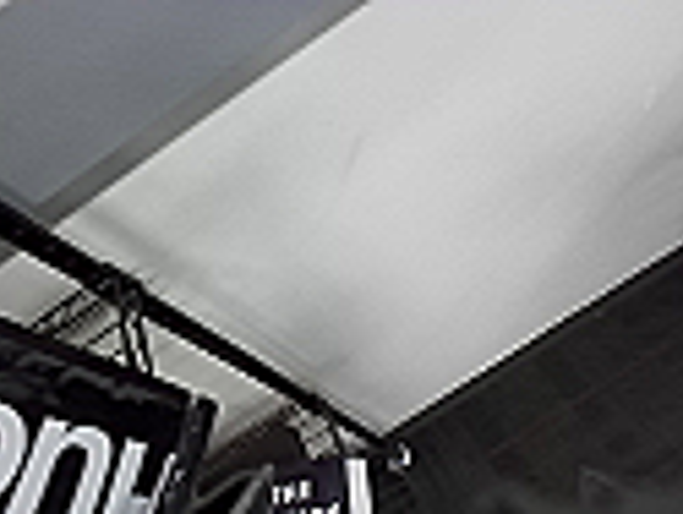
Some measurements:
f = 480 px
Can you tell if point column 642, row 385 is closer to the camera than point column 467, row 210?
No.

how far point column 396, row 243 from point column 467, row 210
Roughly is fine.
About 0.12 meters.

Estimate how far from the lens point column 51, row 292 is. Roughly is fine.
About 0.53 meters.

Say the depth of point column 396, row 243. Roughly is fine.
About 0.69 meters.

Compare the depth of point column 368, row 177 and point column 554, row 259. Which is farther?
Point column 554, row 259.

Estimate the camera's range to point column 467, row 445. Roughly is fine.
About 1.20 meters.

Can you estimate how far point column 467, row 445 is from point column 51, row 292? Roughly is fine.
About 1.03 meters.

